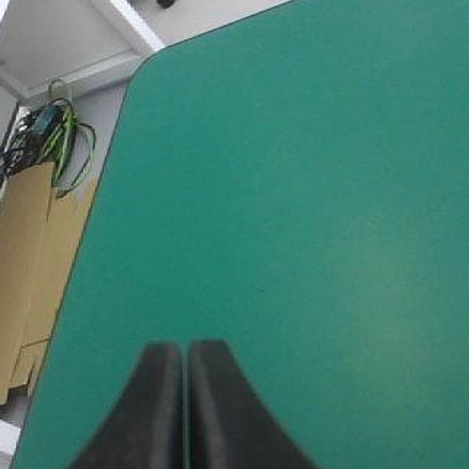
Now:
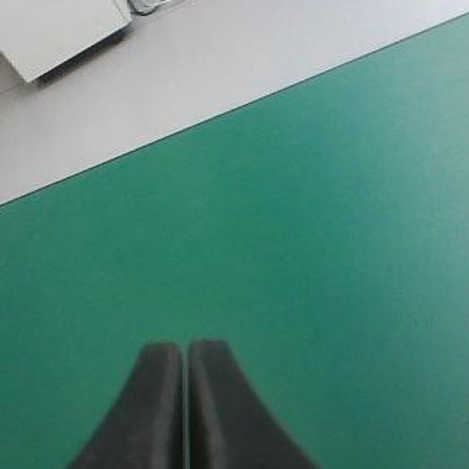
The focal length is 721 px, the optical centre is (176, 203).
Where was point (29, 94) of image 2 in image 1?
out of view
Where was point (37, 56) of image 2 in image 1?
out of view
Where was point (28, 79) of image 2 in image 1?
out of view
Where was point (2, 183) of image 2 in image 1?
[199, 18]
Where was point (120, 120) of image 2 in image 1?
out of view
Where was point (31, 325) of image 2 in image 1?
[244, 159]
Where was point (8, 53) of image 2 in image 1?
out of view
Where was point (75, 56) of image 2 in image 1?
out of view
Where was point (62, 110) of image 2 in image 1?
out of view
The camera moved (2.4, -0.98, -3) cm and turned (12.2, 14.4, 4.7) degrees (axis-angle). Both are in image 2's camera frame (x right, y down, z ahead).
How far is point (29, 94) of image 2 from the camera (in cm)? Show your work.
Match in image 1: out of view, so can't triangulate
Depth ≈ 245.9 cm
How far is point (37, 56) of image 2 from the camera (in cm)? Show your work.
Match in image 1: out of view, so can't triangulate
Depth ≈ 240.1 cm
